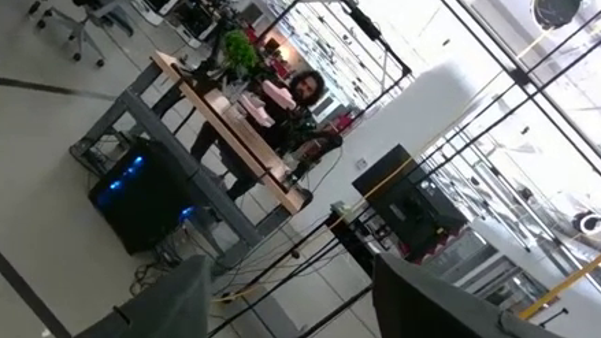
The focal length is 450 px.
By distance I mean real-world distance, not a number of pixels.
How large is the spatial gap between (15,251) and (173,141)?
1.040 m

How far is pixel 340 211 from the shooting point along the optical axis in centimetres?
264.1

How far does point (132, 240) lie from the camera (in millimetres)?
2359

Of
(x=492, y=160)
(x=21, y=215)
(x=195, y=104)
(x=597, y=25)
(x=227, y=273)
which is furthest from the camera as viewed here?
(x=492, y=160)

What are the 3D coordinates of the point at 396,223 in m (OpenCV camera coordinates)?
(0.543, 0.321, 2.617)

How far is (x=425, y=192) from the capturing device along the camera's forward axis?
2623mm

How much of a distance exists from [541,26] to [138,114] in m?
2.972

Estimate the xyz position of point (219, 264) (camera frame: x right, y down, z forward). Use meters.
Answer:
(-0.514, 0.607, 2.723)

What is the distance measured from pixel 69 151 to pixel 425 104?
8.479 ft

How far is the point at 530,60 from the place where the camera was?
3.609 m

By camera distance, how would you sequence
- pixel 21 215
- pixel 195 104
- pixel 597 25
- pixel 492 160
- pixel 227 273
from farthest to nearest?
pixel 492 160
pixel 597 25
pixel 227 273
pixel 195 104
pixel 21 215

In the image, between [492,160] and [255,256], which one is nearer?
[255,256]

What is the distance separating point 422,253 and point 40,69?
2.862 metres

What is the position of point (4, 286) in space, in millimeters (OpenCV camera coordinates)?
(-1117, 443, 1512)

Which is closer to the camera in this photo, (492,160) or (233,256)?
(233,256)

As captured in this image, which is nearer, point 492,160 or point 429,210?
point 429,210

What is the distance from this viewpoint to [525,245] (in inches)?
178.56

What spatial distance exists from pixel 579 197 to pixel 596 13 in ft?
5.842

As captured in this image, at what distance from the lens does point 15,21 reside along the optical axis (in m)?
3.246

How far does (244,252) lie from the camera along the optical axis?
2.668 m

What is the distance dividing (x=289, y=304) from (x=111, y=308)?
1.666 metres

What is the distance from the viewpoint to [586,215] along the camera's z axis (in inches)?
174.44

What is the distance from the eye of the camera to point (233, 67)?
103.04 inches
